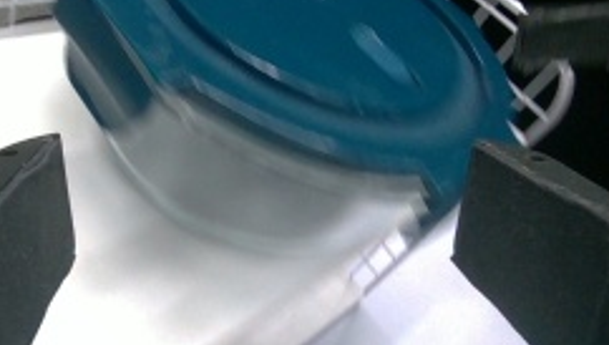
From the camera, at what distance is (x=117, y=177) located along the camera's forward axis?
18.7 centimetres

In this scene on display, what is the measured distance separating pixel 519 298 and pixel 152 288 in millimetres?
108

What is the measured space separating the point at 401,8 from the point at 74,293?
0.525ft

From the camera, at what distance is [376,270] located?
1.638 ft

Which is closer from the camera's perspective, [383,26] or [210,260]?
[210,260]

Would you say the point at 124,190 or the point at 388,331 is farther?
the point at 388,331

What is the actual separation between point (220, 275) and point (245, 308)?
0.013 meters

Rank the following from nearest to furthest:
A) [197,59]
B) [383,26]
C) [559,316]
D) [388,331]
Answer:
[559,316], [197,59], [383,26], [388,331]

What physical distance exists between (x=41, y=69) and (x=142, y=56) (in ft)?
0.352

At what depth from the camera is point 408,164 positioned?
0.151 metres

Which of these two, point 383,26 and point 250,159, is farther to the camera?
point 383,26

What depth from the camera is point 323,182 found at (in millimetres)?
148

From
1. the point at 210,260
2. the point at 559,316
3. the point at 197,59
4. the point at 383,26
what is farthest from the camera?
the point at 383,26

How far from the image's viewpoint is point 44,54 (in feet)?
0.711

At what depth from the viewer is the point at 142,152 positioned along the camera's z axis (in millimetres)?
152

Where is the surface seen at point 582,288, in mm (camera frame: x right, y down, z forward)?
(40, 17, 84)

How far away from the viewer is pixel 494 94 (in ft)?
0.662

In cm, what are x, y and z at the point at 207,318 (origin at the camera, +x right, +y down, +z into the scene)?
(-3.0, 4.5, 16.5)

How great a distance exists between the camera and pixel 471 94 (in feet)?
0.652

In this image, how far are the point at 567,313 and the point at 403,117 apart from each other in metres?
0.091

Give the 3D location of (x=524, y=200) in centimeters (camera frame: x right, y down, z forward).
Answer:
(3.5, 0.5, 9.5)

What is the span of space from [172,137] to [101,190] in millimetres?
56

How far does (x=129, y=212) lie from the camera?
0.180 m
